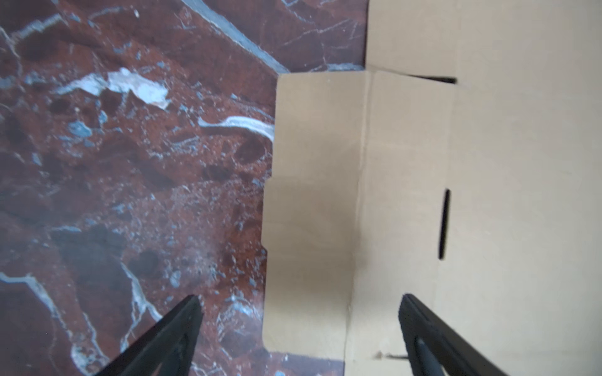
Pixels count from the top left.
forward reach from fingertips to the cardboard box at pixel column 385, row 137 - 6.2 centimeters
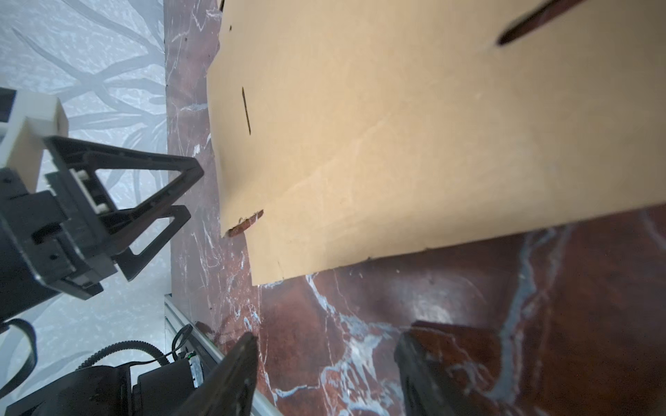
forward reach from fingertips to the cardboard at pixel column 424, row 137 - 2.6 centimeters
